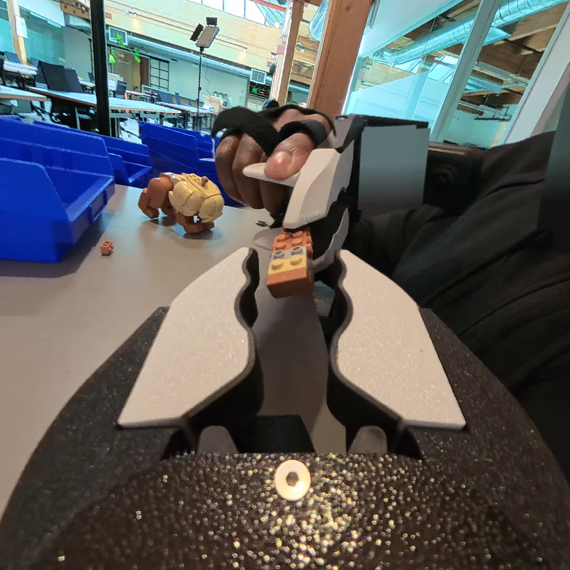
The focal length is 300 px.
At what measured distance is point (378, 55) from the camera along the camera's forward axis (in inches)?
183.13

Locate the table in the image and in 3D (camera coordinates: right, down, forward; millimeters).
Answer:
(59,307), at (-192, 19, 262)

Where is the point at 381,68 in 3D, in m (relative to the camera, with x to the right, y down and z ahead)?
(1.510, -3.351, 4.445)

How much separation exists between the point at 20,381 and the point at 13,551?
19.9 cm

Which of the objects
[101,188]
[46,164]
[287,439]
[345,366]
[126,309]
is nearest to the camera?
[345,366]

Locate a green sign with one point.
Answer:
(259,90)

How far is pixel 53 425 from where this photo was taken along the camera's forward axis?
0.063 metres

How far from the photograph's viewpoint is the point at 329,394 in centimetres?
7.7

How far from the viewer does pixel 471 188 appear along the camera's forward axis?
20.9 centimetres

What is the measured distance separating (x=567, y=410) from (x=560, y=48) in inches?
96.35

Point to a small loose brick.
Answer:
(107, 247)

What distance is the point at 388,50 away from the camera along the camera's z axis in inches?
180.06

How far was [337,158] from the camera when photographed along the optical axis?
15.5cm

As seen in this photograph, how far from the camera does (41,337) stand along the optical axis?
0.231 m

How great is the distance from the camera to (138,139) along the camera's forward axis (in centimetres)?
503.1

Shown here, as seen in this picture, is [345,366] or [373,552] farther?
[345,366]

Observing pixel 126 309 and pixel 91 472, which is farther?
pixel 126 309

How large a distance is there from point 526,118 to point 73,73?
5.323 metres

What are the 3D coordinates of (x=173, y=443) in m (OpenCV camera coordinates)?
(-0.022, 0.032, 0.061)

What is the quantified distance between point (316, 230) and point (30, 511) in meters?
0.162
